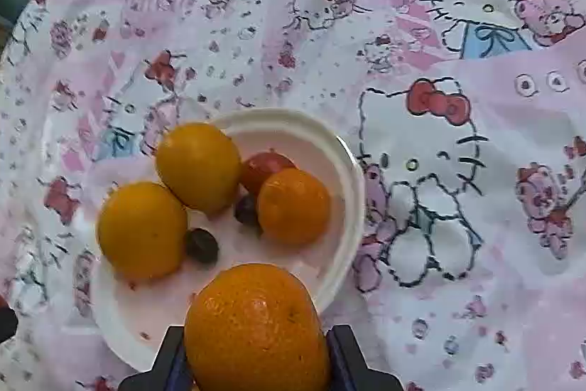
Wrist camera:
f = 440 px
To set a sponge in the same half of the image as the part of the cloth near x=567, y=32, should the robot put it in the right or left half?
right
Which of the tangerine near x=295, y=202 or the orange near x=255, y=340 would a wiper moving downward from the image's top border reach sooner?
the tangerine
